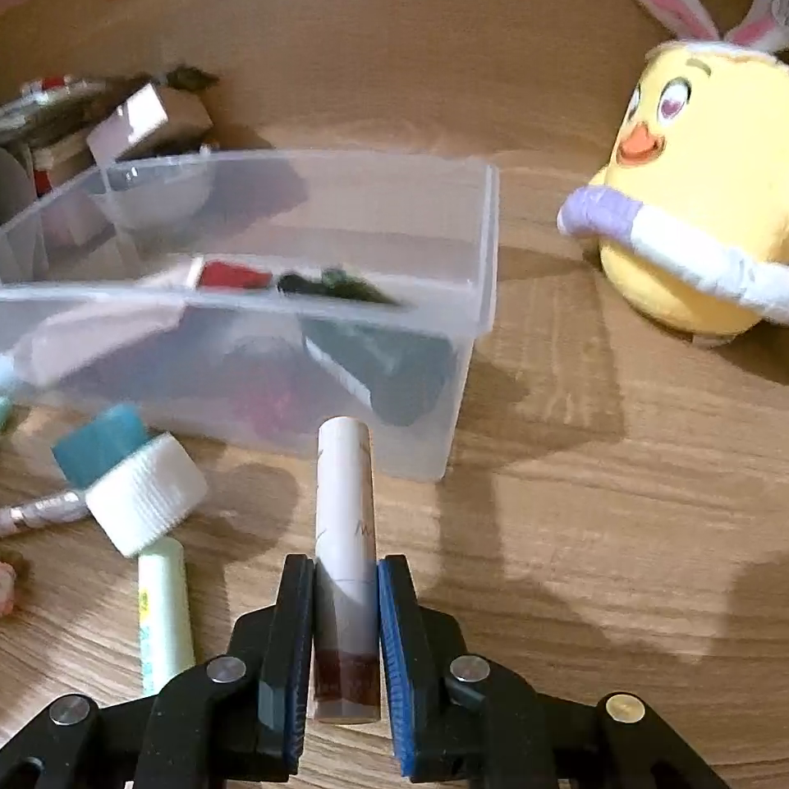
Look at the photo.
is a 40 millimeters opening between the fingers wide enough for the white cap at (153, 489)? Answer: Yes.
To bring the white tube at (346, 504) over to the chick toy at (715, 185), does the robot need to move it down or up in the image? Answer: Up.
Is the white tube at (346, 504) more than 30 millimeters in width? Answer: No.
Which horizontal direction does the white tube at (346, 504) take toward the white cap at (153, 489) in this image, right or left? Answer: Left.
left or right: which way does the white tube at (346, 504) go to reach the chick toy at (715, 185)? Answer: Right.
